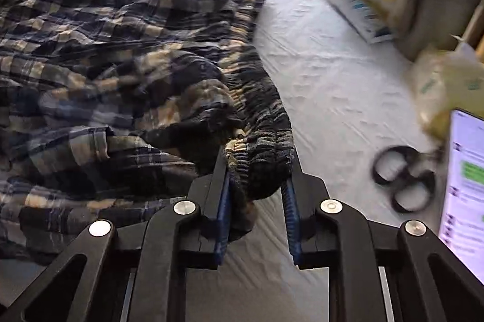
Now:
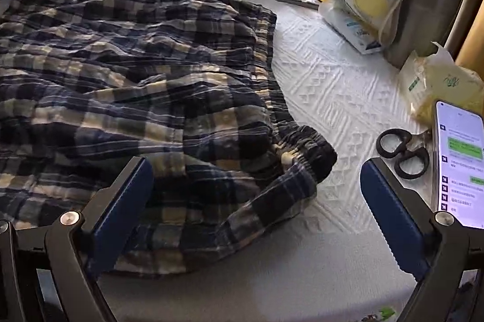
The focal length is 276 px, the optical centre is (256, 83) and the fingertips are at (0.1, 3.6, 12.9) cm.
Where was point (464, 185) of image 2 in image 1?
[472, 227]
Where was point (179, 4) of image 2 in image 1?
out of view
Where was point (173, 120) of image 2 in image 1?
[121, 120]
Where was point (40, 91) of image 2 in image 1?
[3, 94]
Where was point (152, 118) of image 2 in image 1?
[99, 119]
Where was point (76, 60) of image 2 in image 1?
[38, 60]
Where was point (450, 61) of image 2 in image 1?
[472, 59]
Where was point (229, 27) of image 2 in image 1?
[208, 4]
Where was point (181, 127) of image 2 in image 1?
[128, 127]
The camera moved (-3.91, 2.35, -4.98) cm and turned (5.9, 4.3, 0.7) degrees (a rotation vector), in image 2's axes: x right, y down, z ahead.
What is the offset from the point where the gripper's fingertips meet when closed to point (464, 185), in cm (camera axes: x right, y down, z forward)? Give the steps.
Same point in image 1: (472, 227)
Lens distortion: too large to triangulate
Depth by eye ≈ 18.1 cm
Right of the camera ≈ 18.5 cm
Down from the camera ≈ 9.1 cm
From the fingertips = (right, down, depth) - fingertips = (18.5, 9.1, 18.1) - (0.1, 3.6, 12.9) = (18.4, 5.5, 5.2) cm
Would closing now pinch that exact spot? no
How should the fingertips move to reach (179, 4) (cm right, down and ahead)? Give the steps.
Same point in image 1: out of view, so can't triangulate
Depth by eye ≈ 33.7 cm
Right of the camera ≈ -9.9 cm
Down from the camera ≈ -10.2 cm
From the fingertips = (right, down, depth) - fingertips = (-9.9, -10.2, 33.7) - (0.1, 3.6, 12.9) = (-10.0, -13.8, 20.8) cm
Would closing now pinch that exact spot? no
